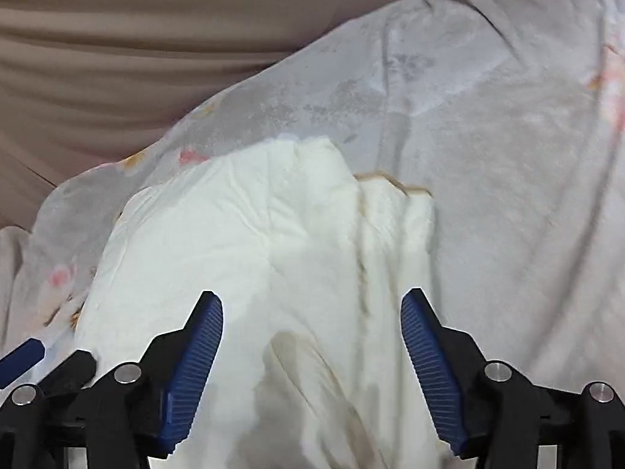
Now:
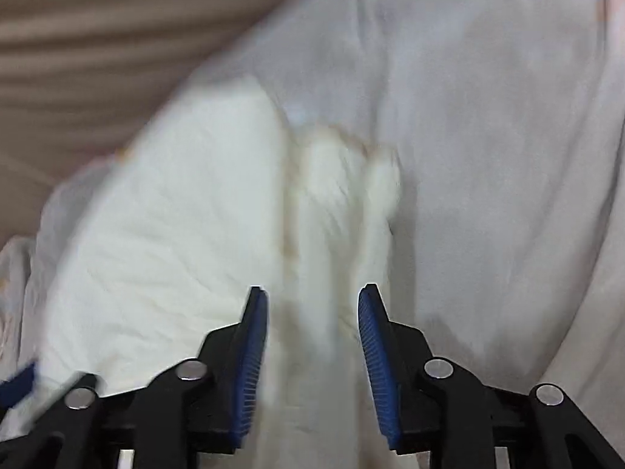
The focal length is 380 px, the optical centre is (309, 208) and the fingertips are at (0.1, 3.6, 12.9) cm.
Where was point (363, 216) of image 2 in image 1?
[404, 233]
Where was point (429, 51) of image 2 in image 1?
[447, 102]
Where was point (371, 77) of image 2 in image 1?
[394, 119]
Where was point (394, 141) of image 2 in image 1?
[416, 176]
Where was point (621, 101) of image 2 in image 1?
[605, 158]
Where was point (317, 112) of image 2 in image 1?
[343, 145]
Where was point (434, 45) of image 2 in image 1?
[452, 96]
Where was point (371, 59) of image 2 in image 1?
[394, 103]
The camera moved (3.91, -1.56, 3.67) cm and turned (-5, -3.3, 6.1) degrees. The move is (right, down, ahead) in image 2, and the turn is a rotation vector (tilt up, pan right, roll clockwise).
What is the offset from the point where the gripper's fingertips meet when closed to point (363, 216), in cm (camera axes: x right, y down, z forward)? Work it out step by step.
Match in image 1: (404, 233)
Lens distortion: small
Corrected for the turn = (404, 233) rotated by (5, 3.3, -6.1) degrees = (428, 188)
Disparity in x = 428 − 363 = 65 px
Pixels from centre = 428 − 309 = 119 px
Depth = (focal length × move right − pixels from centre × move ahead) ÷ disparity = (380 × 3.91 − 119 × 3.67) ÷ 65 = (1485.8 − 436.73) ÷ 65 = 1049.07 ÷ 65 = 16.1 cm
Right of the camera = (x − centre x) × depth ÷ focal length = (363 − 309) × 16.1 ÷ 380 = 2.3 cm
Down from the camera = (y − centre y) × depth ÷ focal length = (216 − 208) × 16.1 ÷ 380 = 0.3 cm
Offset = (right, down, depth) − fingertips = (2.3, 0.3, 16.1) − (0.1, 3.6, 12.9) = (2.2, -3.3, 3.2) cm
Would closing now pinch that exact spot? no
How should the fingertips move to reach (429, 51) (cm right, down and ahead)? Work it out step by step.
Match in image 1: (447, 102)
Lens distortion: large, but it mostly cancels out here
Corrected for the turn = (447, 102) rotated by (5, 3.3, -6.1) degrees = (462, 46)
Disparity in x = 462 − 429 = 33 px
Pixels from centre = 462 − 309 = 153 px
Depth = (focal length × move right − pixels from centre × move ahead) ÷ disparity = (380 × 3.91 − 153 × 3.67) ÷ 33 = (1485.8 − 561.51) ÷ 33 = 924.29 ÷ 33 = 28.0 cm
Right of the camera ≈ 9.9 cm
Down from the camera ≈ -12.8 cm
Offset = (right, down, depth) − fingertips = (9.9, -12.8, 28.0) − (0.1, 3.6, 12.9) = (9.8, -16.4, 15.1) cm
Would closing now pinch that exact spot? no
